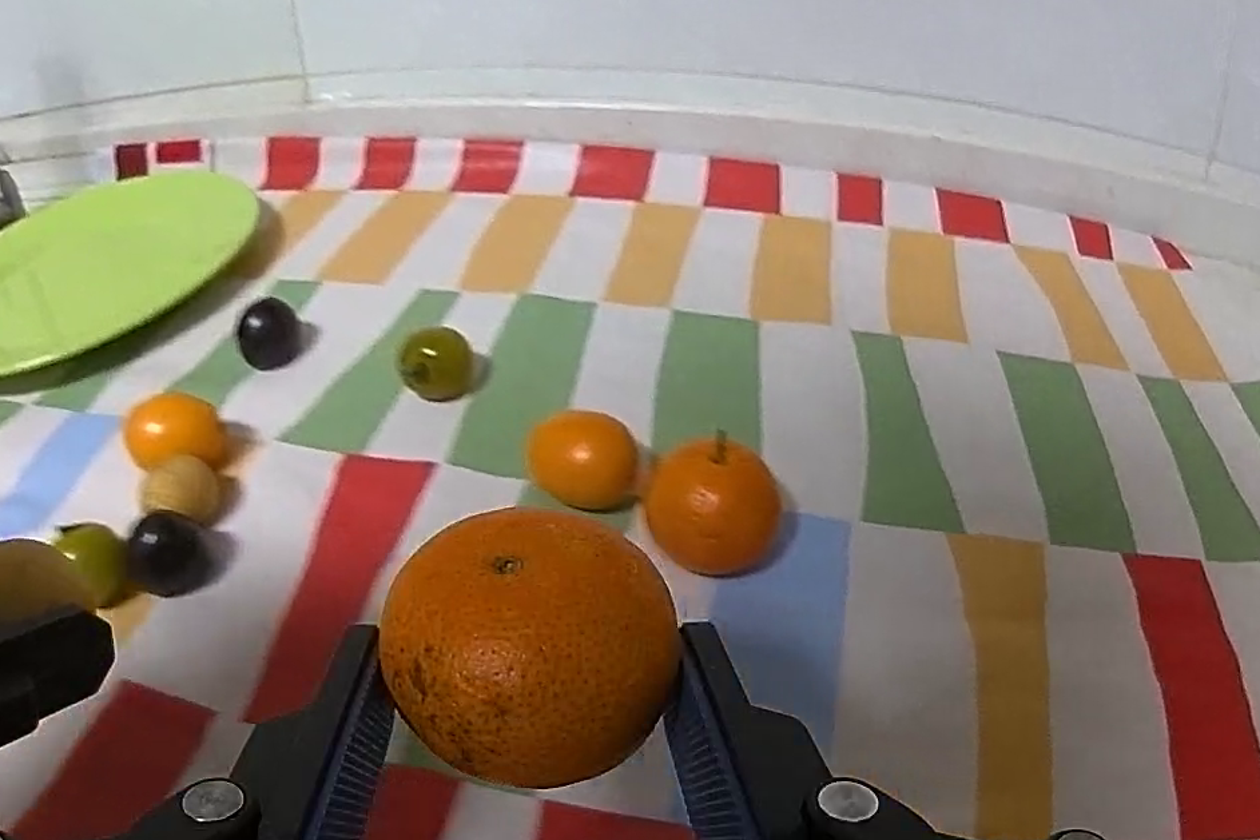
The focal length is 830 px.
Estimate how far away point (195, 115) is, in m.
0.510
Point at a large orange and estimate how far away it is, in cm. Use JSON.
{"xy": [529, 641], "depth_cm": 9.6}
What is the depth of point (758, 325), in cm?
33.9
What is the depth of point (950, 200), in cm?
41.0
